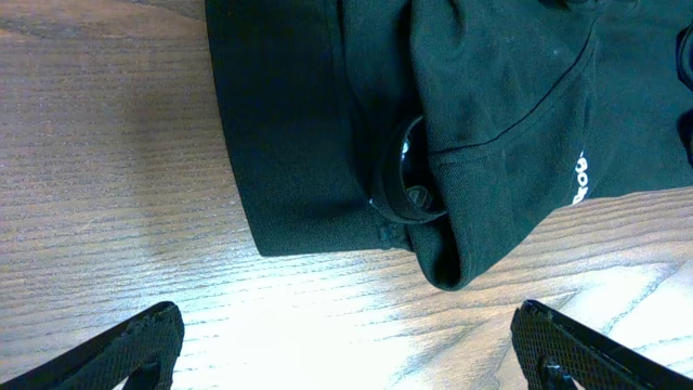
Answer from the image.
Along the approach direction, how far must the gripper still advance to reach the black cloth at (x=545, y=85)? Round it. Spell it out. fifteen centimetres
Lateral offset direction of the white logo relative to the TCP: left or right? right
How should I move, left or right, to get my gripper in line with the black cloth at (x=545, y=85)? right
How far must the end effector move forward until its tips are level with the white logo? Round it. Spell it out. thirteen centimetres
